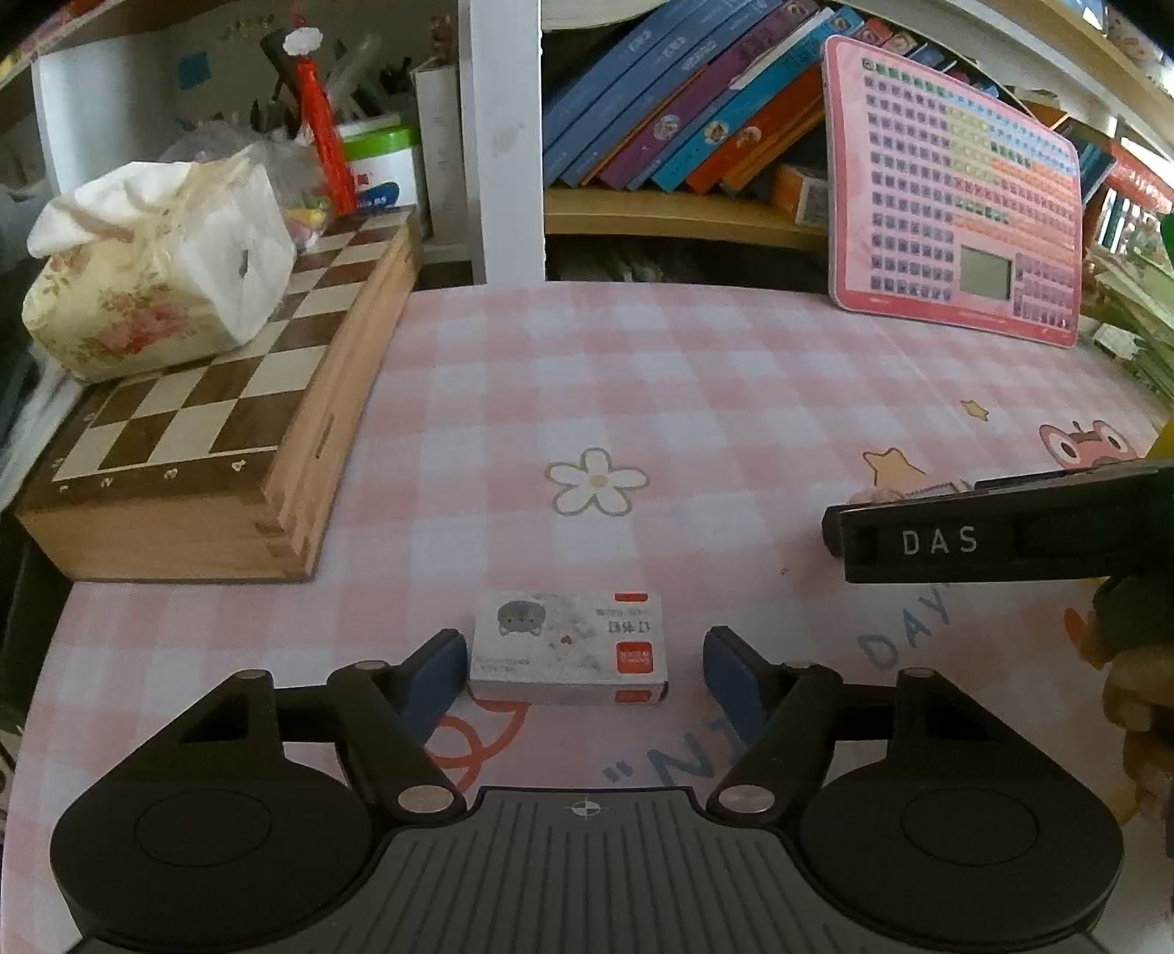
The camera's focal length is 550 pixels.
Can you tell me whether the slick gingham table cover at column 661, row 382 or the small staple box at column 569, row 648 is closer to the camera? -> small staple box
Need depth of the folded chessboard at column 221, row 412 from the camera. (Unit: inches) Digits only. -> 6.6
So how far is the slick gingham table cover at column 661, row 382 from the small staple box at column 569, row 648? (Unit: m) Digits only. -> 0.157
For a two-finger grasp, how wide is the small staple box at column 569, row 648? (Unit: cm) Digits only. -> 3.2
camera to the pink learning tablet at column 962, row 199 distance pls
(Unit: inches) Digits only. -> 11.9
